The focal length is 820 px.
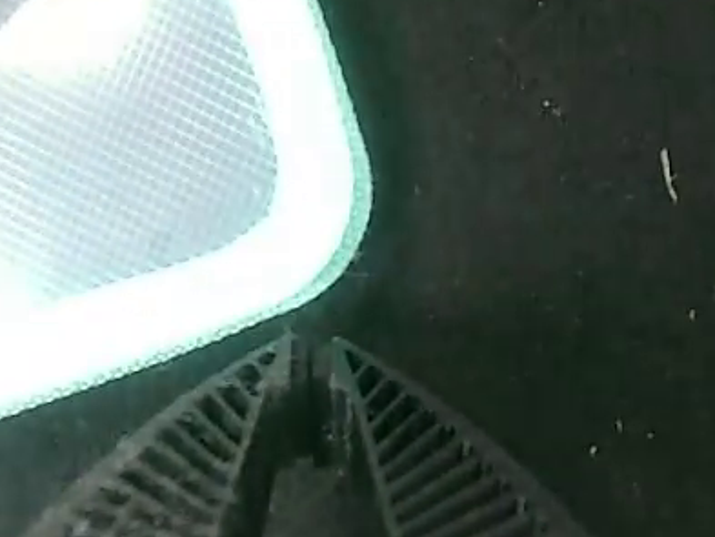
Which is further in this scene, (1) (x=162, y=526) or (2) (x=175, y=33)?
(2) (x=175, y=33)

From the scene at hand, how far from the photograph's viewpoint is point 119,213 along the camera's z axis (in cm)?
14.6

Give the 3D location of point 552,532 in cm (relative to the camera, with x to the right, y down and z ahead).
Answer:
(2.2, 3.0, 9.3)

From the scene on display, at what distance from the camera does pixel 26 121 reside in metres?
0.15

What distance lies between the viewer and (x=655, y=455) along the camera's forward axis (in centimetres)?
14.1

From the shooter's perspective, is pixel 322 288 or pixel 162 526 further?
pixel 322 288

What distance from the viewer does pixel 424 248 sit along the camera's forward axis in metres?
0.14

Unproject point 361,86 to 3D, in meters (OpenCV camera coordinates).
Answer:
(0.001, -0.032, 0.146)

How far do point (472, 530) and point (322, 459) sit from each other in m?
0.04

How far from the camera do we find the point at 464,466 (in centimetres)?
10.5

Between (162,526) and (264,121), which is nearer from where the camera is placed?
(162,526)

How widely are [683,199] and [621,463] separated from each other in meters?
0.05

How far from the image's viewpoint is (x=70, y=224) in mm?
146

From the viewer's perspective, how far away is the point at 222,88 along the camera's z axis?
0.477 feet

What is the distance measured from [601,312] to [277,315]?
56mm

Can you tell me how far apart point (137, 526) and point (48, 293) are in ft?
0.20

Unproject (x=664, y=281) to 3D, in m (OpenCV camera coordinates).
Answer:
(0.053, 0.002, 0.139)

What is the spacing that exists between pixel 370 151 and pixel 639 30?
0.05 metres

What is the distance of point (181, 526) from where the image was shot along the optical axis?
9.5 centimetres

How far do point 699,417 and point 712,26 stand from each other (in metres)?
0.07

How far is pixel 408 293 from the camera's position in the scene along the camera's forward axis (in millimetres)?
141
